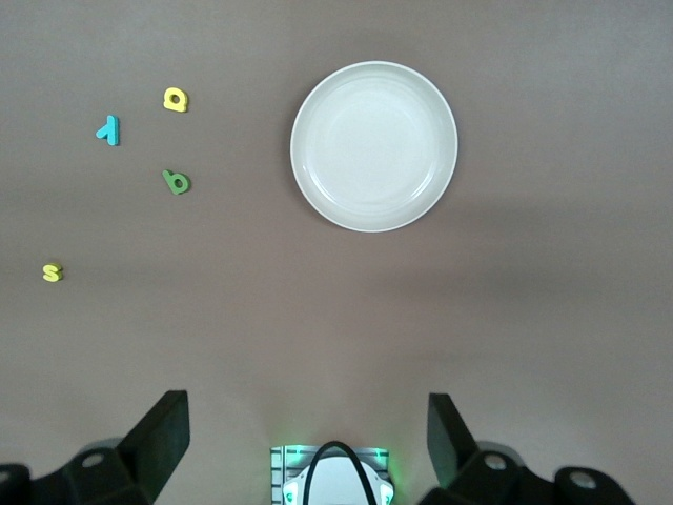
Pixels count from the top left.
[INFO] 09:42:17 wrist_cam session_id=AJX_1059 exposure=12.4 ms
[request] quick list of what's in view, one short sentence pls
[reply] A plate, four small coloured letters, two black gripper fingers and a white device with a black cable on a grey-brown surface.
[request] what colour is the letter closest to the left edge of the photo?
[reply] Yellow
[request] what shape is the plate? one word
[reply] Round
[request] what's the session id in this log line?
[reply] AJX_1059
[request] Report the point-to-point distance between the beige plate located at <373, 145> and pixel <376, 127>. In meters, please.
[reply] 0.021 m.
